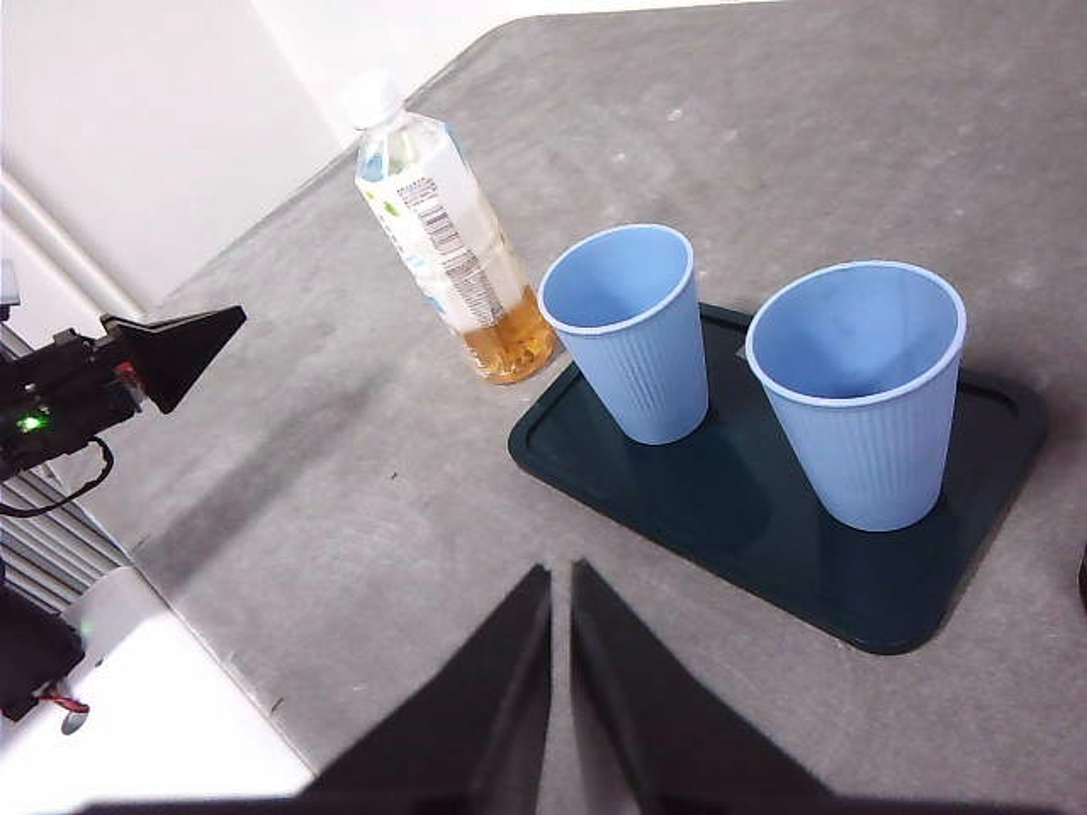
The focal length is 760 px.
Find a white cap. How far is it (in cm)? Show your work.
Pixel: (371, 97)
Edge pixels: (346, 112), (395, 84)
Apparent size = sqrt((395 - 346)^2 + (112 - 84)^2) = 56 px
True size ≈ 2.9 cm
Distance from the camera = focal length * true size / apparent size = 760 * 2.9 / 56 = 39.4 cm
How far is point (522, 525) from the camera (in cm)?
44.4
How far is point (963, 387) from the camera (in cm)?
39.5
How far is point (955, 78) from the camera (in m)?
0.571
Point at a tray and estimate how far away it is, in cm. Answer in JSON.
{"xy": [722, 496], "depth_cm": 40.4}
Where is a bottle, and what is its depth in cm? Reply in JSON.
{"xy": [416, 182], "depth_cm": 41.1}
